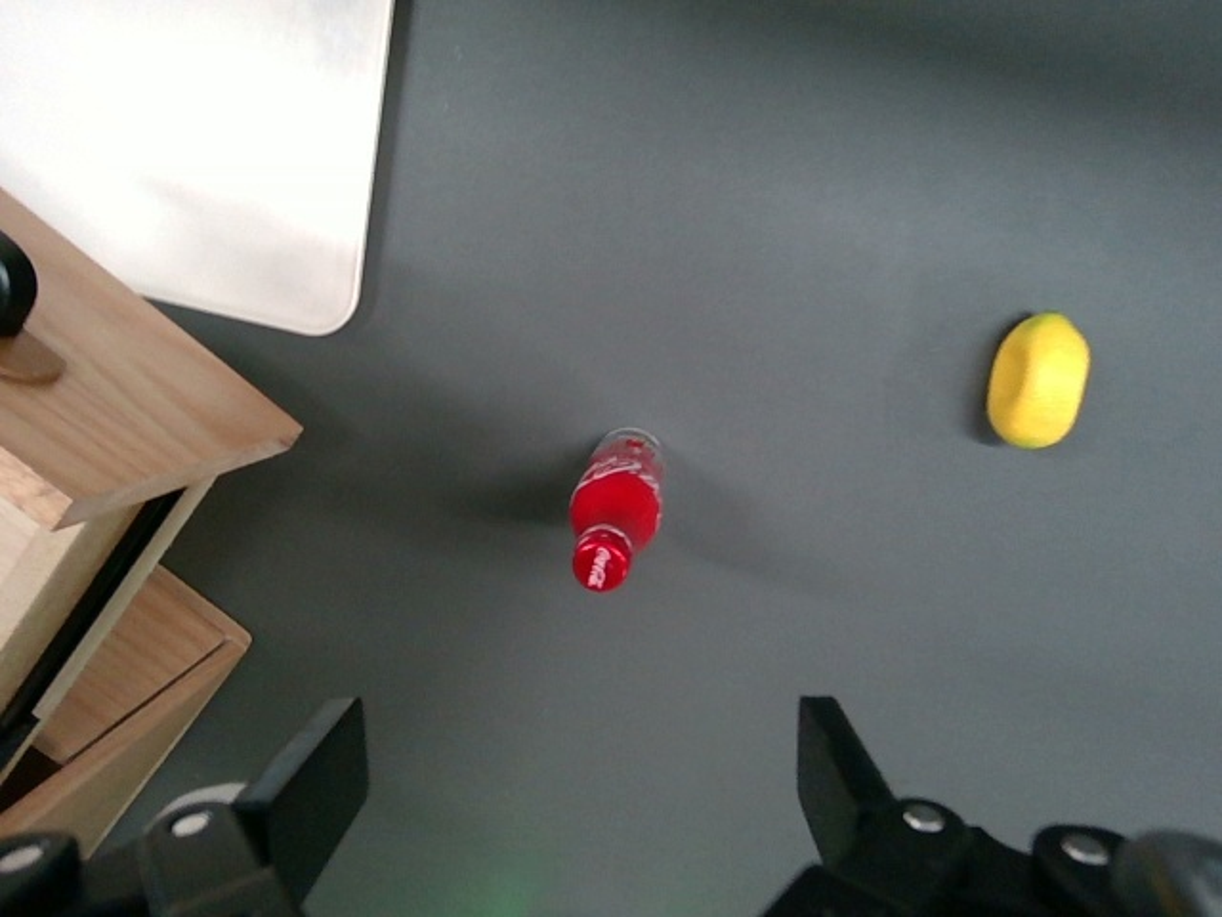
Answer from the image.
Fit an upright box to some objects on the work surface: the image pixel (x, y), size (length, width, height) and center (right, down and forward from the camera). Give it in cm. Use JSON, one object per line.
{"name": "red soda bottle", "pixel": [615, 511], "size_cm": [4.4, 4.1, 19.0], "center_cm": [0.7, 1.6, 43.8]}
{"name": "yellow mango", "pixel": [1039, 373], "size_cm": [8.1, 4.4, 5.1], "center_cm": [26.8, -5.1, 46.5]}

